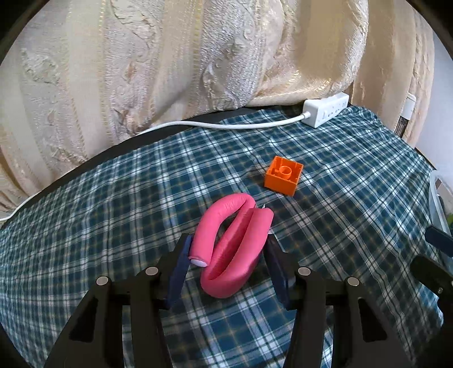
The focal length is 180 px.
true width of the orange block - 3.3 cm
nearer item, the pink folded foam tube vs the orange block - The pink folded foam tube
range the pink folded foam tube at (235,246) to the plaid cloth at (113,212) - 14.9 cm
